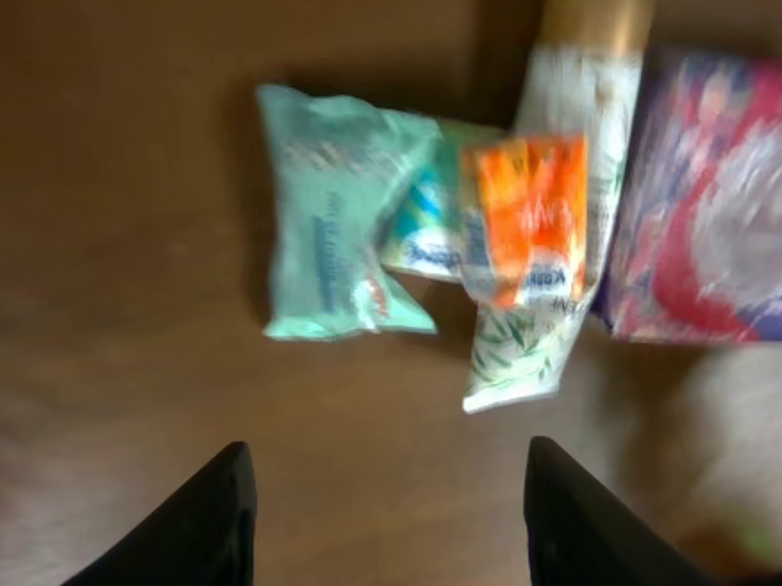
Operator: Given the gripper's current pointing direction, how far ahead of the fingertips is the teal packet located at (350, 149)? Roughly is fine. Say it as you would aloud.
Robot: seventeen centimetres
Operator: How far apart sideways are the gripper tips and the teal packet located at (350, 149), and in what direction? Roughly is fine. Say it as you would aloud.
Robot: left two centimetres
